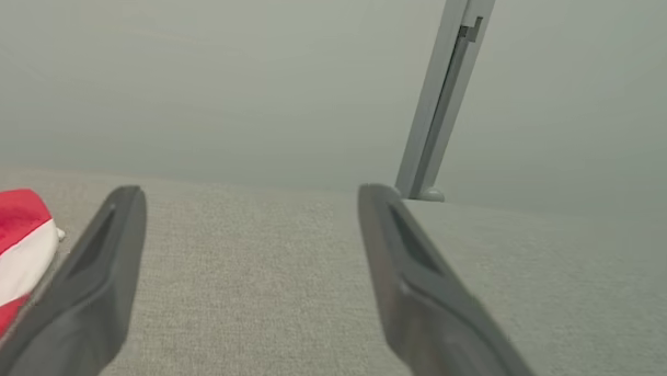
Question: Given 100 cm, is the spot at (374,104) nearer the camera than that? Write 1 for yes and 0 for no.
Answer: 1

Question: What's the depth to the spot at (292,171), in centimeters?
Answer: 79.4 cm

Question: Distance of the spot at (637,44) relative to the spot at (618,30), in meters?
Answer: 0.041 m

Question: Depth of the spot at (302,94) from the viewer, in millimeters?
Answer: 740 mm

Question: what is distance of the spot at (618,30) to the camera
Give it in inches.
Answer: 31.5 in

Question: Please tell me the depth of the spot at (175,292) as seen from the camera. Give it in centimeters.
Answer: 32.2 cm

